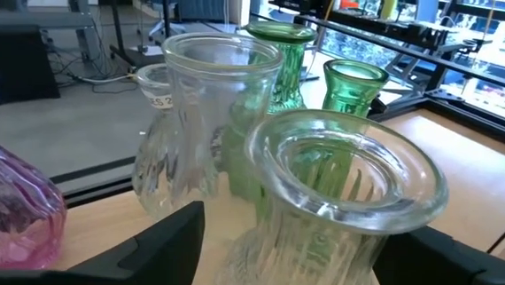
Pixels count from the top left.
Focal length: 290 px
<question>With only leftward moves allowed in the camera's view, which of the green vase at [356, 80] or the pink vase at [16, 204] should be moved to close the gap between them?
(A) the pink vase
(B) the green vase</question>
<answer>B</answer>
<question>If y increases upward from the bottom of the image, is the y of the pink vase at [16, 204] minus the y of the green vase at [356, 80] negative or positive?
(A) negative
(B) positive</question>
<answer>A</answer>
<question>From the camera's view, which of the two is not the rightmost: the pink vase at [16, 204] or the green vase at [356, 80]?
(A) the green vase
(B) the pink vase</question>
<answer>B</answer>
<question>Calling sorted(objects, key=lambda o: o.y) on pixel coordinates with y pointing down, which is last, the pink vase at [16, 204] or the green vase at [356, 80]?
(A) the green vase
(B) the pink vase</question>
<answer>B</answer>
